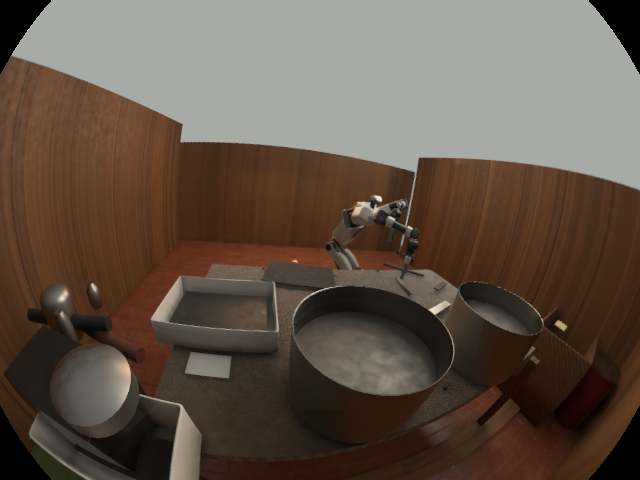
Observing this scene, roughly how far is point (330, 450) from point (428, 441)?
117.2cm

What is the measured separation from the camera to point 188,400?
1.648 feet

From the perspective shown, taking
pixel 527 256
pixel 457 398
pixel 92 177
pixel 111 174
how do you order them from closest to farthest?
pixel 457 398 < pixel 92 177 < pixel 111 174 < pixel 527 256

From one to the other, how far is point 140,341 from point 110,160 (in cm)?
180.8

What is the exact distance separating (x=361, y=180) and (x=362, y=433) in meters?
4.42

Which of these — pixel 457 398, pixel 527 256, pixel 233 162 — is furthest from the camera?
pixel 233 162

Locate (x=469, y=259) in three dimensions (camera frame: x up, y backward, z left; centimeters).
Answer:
(-30.6, -284.0, -234.7)

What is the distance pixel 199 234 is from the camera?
3983 mm

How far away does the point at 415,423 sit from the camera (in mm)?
525

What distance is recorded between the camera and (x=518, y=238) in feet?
6.53

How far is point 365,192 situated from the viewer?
4.50 metres

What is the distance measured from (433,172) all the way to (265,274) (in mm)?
3777

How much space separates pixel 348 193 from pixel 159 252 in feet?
12.24

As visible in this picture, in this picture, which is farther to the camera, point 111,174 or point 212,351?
point 111,174

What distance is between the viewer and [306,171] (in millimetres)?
4094

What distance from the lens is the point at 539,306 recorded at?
156.1 cm

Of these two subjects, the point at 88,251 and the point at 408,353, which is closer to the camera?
the point at 408,353

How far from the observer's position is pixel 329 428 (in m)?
0.46

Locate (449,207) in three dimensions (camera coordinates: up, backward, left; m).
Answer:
(0.572, -3.323, -2.278)

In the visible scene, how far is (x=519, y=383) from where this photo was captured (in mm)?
765

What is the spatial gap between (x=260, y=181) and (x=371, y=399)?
4.07 meters

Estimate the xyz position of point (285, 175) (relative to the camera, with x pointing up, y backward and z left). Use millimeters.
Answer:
(1245, -4030, 666)

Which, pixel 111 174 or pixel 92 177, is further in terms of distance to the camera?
pixel 111 174
